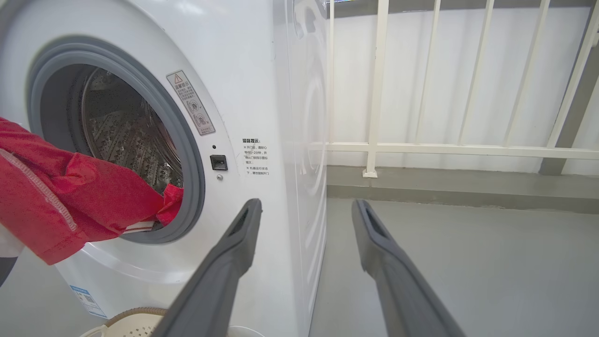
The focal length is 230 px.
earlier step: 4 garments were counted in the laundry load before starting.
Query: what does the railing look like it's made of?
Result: painted metal
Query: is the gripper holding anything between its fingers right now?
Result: no, it's empty
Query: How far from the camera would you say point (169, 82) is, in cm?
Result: around 27.5 cm
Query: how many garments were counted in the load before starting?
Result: 4 garments were counted before starting.
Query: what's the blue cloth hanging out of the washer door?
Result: the cloth hanging out of the washer is actually red, not blue.
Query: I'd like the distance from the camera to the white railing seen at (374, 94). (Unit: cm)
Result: around 94.4 cm
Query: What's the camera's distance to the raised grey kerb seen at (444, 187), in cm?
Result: around 96.4 cm
